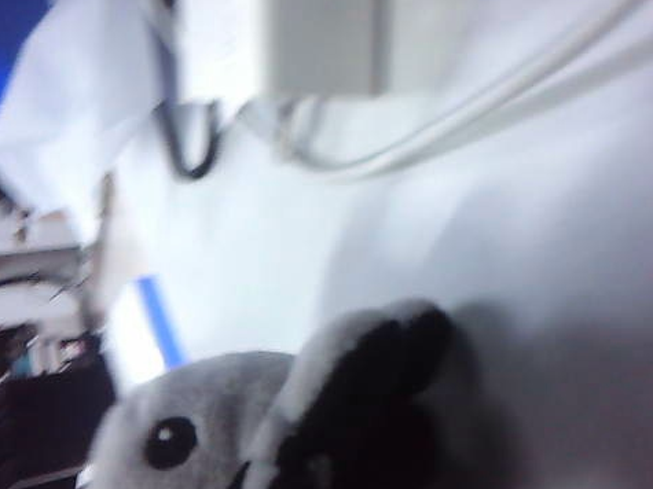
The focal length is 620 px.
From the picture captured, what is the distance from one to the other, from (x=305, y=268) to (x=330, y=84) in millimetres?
63

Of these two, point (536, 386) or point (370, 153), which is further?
point (370, 153)

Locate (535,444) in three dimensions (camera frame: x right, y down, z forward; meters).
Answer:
(0.037, 0.035, 0.111)

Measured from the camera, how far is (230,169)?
21.6 cm

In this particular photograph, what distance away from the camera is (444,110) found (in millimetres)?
121

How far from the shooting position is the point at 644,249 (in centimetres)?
8.9

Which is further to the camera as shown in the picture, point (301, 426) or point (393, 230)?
point (393, 230)

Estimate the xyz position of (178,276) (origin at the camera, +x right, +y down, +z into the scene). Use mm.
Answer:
(-67, 15, 284)

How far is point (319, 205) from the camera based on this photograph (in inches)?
6.54

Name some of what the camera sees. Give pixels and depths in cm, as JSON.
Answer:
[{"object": "octopus", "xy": [182, 448], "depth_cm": 10.5}]

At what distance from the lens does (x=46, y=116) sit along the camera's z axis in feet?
0.71

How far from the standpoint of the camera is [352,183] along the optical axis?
15.2cm

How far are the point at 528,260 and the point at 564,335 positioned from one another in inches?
0.54

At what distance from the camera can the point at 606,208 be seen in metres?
0.09

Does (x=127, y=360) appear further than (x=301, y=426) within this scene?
Yes

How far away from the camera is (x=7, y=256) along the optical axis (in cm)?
352.9

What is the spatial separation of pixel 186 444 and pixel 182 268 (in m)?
0.18

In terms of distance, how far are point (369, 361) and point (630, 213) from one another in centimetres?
4.4
